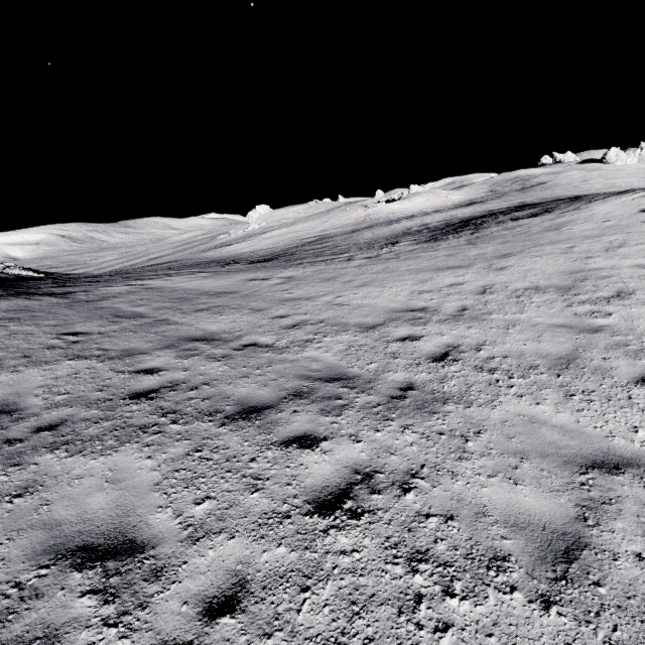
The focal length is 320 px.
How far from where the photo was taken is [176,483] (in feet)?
12.8

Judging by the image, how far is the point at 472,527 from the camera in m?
3.32

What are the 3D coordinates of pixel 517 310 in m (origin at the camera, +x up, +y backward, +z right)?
(0.30, -8.38, 5.06)

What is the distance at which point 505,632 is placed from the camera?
251 centimetres

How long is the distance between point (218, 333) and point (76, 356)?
3.25m

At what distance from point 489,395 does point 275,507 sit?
396cm

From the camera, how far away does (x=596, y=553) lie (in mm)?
3037

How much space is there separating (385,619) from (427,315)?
7.13 metres

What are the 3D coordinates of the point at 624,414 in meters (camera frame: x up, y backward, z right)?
(-1.37, -4.79, 4.48)

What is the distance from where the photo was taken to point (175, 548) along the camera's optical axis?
315 centimetres

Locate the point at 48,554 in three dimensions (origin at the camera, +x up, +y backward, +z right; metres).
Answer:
(-2.24, -3.11, -2.64)

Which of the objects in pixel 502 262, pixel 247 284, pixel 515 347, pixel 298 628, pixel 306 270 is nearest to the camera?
pixel 298 628

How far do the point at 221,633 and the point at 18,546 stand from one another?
7.60 feet

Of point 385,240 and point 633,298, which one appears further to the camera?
point 385,240

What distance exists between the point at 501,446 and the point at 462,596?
2.15 meters

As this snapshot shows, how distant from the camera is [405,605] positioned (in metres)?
2.69

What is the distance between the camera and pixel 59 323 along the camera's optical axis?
9922 millimetres

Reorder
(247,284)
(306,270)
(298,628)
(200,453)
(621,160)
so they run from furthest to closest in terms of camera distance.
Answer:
1. (621,160)
2. (306,270)
3. (247,284)
4. (200,453)
5. (298,628)

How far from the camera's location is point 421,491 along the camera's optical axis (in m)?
3.74

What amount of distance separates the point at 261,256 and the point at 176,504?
26337 mm

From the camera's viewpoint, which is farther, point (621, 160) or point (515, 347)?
point (621, 160)

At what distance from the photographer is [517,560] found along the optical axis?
9.84ft

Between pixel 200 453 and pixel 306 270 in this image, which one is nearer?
pixel 200 453
